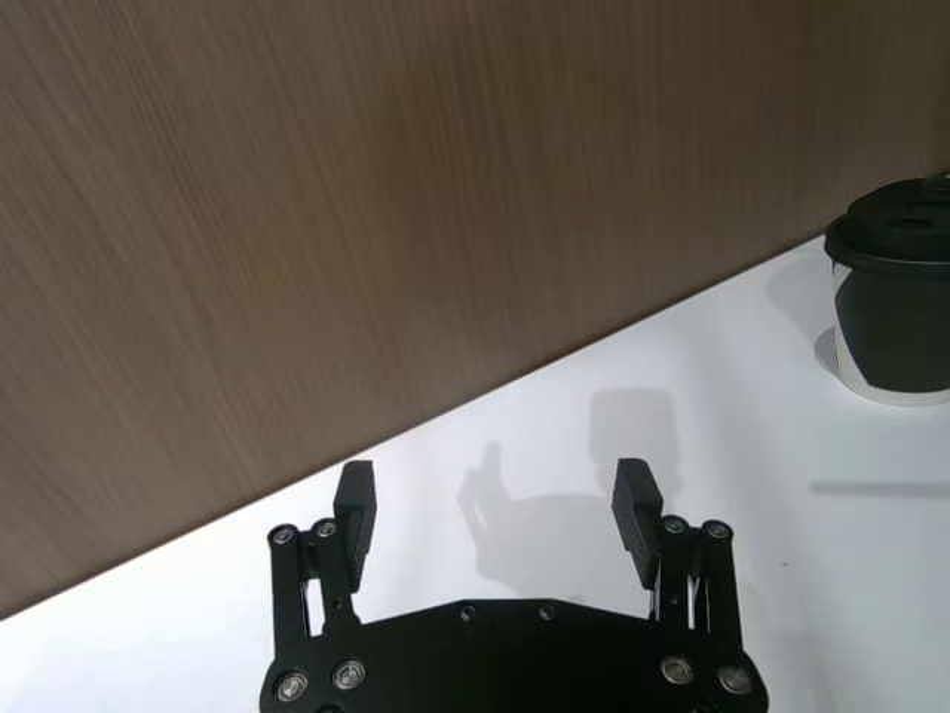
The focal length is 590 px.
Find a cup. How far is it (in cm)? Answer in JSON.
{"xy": [898, 290], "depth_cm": 29.2}
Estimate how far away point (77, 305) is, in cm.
28.3
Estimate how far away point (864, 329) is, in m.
0.318
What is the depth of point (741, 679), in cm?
10.5
